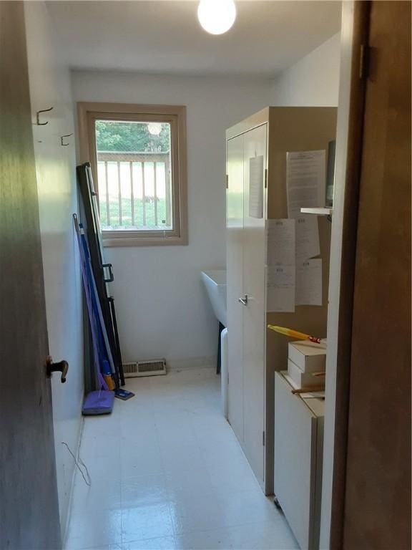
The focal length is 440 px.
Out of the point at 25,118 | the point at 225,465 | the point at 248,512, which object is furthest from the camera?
the point at 225,465

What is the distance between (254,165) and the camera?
2.13 meters

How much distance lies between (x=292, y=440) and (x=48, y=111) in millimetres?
1826

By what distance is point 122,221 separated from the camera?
141 inches

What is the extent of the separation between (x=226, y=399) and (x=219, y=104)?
228 cm

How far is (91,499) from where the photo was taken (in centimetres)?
220

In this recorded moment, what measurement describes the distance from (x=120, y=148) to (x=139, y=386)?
1911 mm

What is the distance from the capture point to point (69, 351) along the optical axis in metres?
2.41

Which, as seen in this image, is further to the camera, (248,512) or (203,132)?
(203,132)

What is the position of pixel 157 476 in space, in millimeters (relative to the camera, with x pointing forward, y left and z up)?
(2367, 262, -1094)

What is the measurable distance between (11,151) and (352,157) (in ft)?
2.72

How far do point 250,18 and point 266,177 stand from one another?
36.8 inches

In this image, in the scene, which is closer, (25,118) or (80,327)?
(25,118)

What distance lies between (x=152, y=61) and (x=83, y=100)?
2.13 ft

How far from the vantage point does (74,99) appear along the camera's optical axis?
3.26 m

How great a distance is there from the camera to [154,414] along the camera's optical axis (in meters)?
3.06

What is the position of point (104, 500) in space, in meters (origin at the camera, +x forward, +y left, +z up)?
(2.19, 0.51, -1.13)

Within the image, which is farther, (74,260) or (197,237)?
(197,237)

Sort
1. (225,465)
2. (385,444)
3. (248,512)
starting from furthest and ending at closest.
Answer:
(225,465), (248,512), (385,444)

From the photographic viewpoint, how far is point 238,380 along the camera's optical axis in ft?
8.61

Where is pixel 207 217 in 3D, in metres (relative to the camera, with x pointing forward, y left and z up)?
(3.65, -0.01, 0.48)

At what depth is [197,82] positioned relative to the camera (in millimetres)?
3436

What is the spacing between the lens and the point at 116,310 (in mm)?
3600
